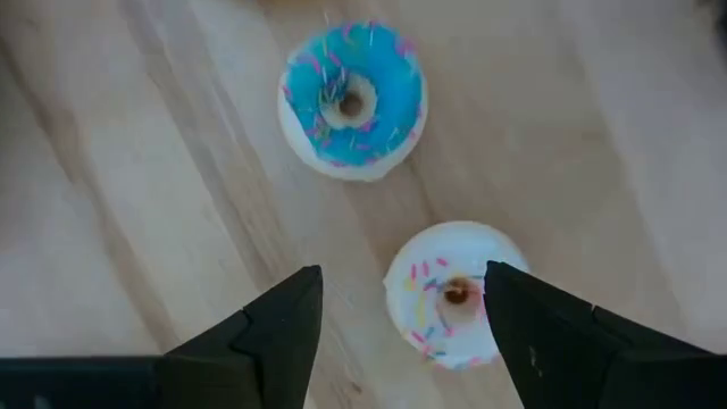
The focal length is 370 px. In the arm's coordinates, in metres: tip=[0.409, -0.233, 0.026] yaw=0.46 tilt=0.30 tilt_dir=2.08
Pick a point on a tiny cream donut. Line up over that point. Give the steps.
Tiny cream donut: at (437, 270)
Where the gripper would land: (395, 257)
Gap right in the image ≈ 0.014 m
Gap up in the image ≈ -0.004 m
Image right, in the arm's axes = (cos(yaw), sin(yaw)) = (cos(0.46), sin(0.46)) = (0.896, 0.444)
Image up, in the arm's axes = (-sin(yaw), cos(yaw)) = (-0.444, 0.896)
Move = gap right × image right + gap up × image up = 0.014 × (0.896, 0.444) + (-0.004) × (-0.444, 0.896) = (0.014, 0.003) m
Goal = tip + move = (0.409, -0.233) + (0.014, 0.003) = (0.423, -0.230) m
Length of the move = √(0.014² + 0.003²) = 0.014 m
Already lined up (within 0.02 m)? 0.014 < 0.02, so yes
